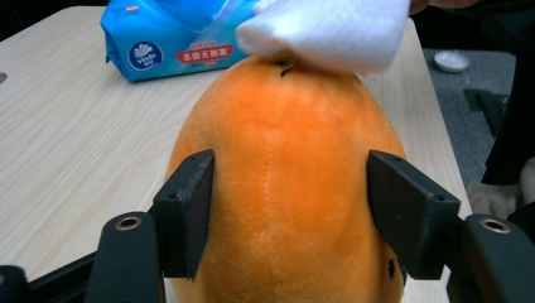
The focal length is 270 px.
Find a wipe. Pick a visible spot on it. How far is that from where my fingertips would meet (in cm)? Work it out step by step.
Where the fingertips would meet: at (292, 167), depth ~ 11.2 cm
Wipe: at (342, 34), depth ~ 9.3 cm
Ahead = object depth - fingertip depth = 9.3 - 11.2 = -1.9 cm
Right of the fingertips ~ 1.5 cm
Down from the fingertips ~ -4.6 cm
Distance = sqrt(ahead**2 + right**2 + down**2) = sqrt((-1.9)**2 + 1.5**2 + (-4.6)**2) = 5.2 cm
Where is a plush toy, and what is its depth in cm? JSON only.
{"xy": [288, 119], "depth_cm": 8.3}
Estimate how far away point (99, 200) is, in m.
0.20
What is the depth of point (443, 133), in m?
0.23
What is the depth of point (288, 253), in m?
0.07
